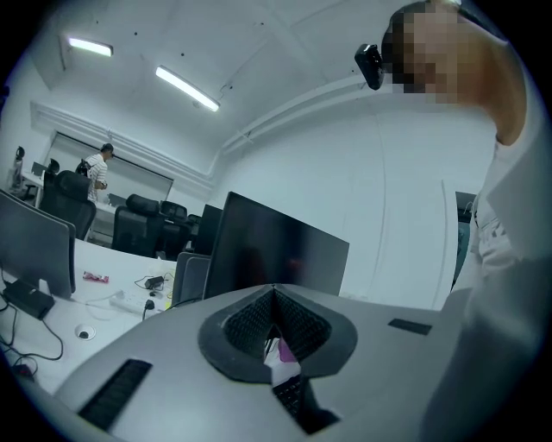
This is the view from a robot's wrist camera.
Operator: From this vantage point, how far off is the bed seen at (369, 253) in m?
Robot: I don't see a bed.
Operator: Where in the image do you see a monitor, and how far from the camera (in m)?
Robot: (276, 249), 0.31 meters
